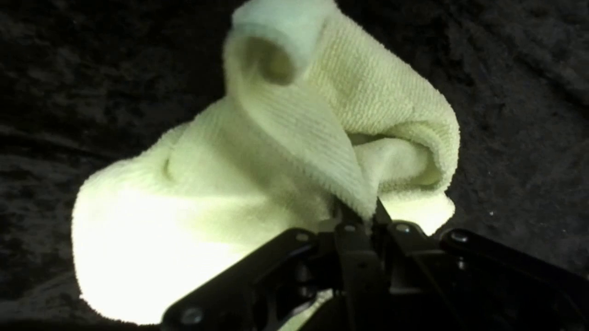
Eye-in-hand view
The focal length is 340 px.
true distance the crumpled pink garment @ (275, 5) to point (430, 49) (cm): crumpled pink garment not visible
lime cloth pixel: (271, 161)
